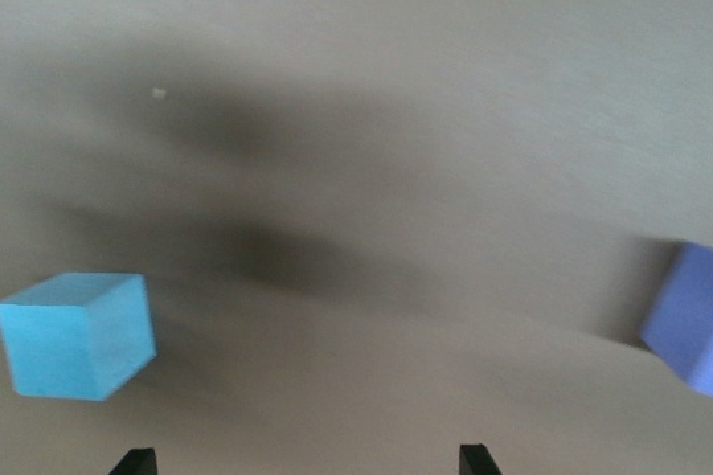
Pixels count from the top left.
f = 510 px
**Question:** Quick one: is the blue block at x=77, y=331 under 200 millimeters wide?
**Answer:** Yes

